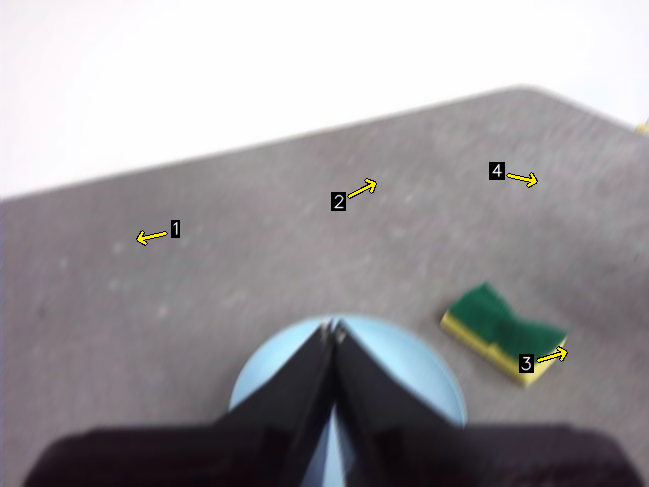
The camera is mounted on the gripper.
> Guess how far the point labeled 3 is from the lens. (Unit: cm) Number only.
47.8
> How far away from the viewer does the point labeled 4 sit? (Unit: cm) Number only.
74.2
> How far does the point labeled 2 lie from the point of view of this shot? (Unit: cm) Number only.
72.7
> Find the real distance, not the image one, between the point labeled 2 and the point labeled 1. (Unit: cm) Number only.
35.5
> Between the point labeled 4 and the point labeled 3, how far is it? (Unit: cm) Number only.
35.0
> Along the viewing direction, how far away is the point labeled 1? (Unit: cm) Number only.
60.3
